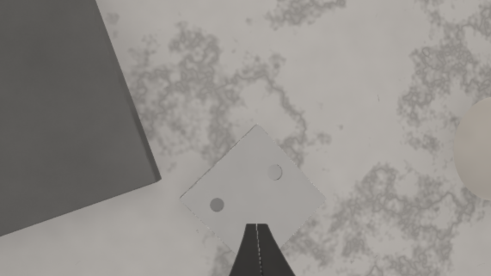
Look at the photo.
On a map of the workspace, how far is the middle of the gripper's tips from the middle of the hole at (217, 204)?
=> roughly 2.7cm
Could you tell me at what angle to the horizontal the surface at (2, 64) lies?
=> roughly 0°
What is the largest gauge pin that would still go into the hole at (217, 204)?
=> roughly 1.1cm
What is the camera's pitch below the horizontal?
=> roughly 79°
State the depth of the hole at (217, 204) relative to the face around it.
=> roughly 0.5cm
